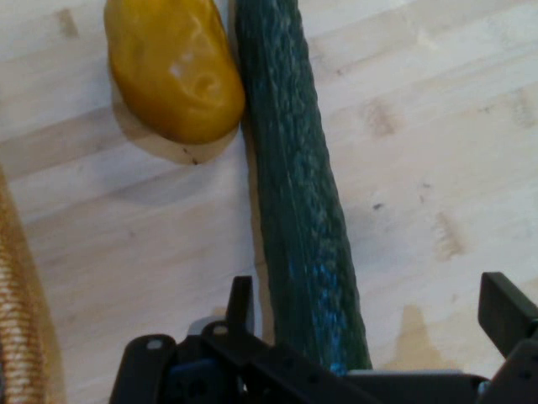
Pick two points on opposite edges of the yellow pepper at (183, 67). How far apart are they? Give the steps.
Real span ≈ 5.6 cm
Edges: (113, 77), (233, 61)
Span in pixels = √((233 − 113)² + (77 − 61)²) = 121 px
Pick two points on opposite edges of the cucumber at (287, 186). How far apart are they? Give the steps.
Real span ≈ 3.7 cm
Edges: (258, 192), (333, 179)
Span in pixels = √((333 − 258)² + (192 − 179)²) = 76 px
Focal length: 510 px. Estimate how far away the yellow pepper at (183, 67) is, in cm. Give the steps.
Distance from the camera = focal length × real span ÷ span in pixels = 510 × 5.6 ÷ 121 = 23.6 cm
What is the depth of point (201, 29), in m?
0.237
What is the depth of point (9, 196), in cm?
26.5
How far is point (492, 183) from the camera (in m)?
0.266
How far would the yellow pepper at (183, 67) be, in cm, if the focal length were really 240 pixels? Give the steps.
Distance from the camera = focal length × real span ÷ span in pixels = 240 × 5.6 ÷ 121 = 11.1 cm
